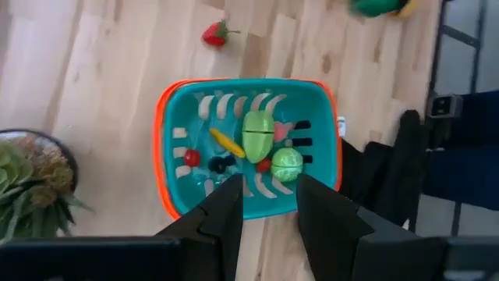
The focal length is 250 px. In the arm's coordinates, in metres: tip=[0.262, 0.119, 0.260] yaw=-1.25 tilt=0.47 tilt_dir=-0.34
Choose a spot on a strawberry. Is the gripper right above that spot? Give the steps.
Strawberry: pixel (215, 34)
Where the gripper would land: (202, 159)
Gap right in the image ≈ 0.015 m
Gap up in the image ≈ 0.177 m
Image right, in the arm's axes = (cos(yaw), sin(yaw)) = (cos(-1.25), sin(-1.25)) = (0.315, -0.949)
Image up, in the arm's axes = (-sin(yaw), cos(yaw)) = (0.949, 0.315)
Move = gap right × image right + gap up × image up = 0.015 × (0.315, -0.949) + 0.177 × (0.949, 0.315) = (0.173, 0.042) m
New position = tip + move = (0.262, 0.119) + (0.173, 0.042) = (0.435, 0.161) m
Length of the move = √(0.173² + 0.042²) = 0.178 m
Lined up (within 0.02 m)? 0.178 ≥ 0.02, so no
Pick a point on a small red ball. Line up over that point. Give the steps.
Small red ball: pixel (191, 156)
Where the gripper would land: (202, 159)
Gap right in the image ≈ -0.017 m
Gap up in the image ≈ 0.006 m
Image right, in the arm's axes = (cos(yaw), sin(yaw)) = (cos(-1.25), sin(-1.25)) = (0.315, -0.949)
Image up, in the arm's axes = (-sin(yaw), cos(yaw)) = (0.949, 0.315)
Move = gap right × image right + gap up × image up = -0.017 × (0.315, -0.949) + 0.006 × (0.949, 0.315) = (0.000, 0.018) m
New position = tip + move = (0.262, 0.119) + (0.000, 0.018) = (0.262, 0.137) m
Length of the move = √(0.000² + 0.018²) = 0.018 m
Lined up to begin with (within 0.02 m)? 0.018 < 0.02, so yes
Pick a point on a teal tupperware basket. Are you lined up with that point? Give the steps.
Teal tupperware basket: pixel (201, 104)
Where the gripper would land: (202, 159)
Gap right in the image ≈ -0.002 m
Gap up in the image ≈ 0.081 m
Image right, in the arm's axes = (cos(yaw), sin(yaw)) = (cos(-1.25), sin(-1.25)) = (0.315, -0.949)
Image up, in the arm's axes = (-sin(yaw), cos(yaw)) = (0.949, 0.315)
Move = gap right × image right + gap up × image up = -0.002 × (0.315, -0.949) + 0.081 × (0.949, 0.315) = (0.076, 0.027) m
New position = tip + move = (0.262, 0.119) + (0.076, 0.027) = (0.338, 0.146) m
Length of the move = √(0.076² + 0.027²) = 0.081 m
Lined up (within 0.02 m)? 0.081 ≥ 0.02, so no
